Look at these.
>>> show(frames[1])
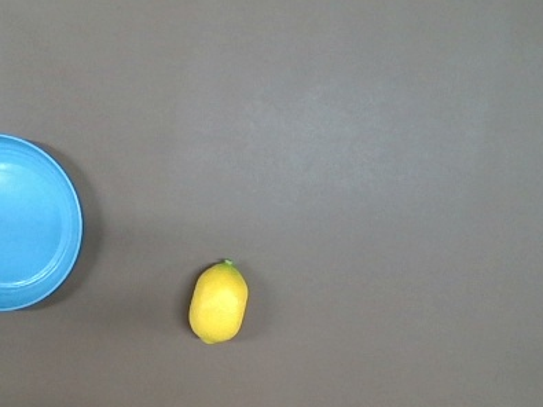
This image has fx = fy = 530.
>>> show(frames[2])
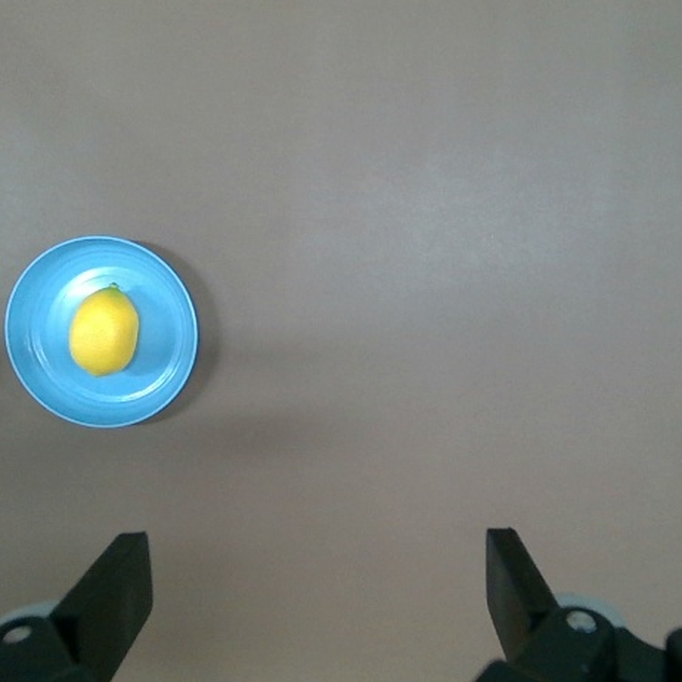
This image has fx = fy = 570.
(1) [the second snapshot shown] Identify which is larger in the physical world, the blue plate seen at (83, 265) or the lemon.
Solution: The blue plate.
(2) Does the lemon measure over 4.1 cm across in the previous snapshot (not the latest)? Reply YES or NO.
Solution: YES.
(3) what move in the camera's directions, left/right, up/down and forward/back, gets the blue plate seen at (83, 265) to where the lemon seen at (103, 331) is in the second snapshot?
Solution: 4.3 cm right; 7.0 cm down; 4.6 cm back.
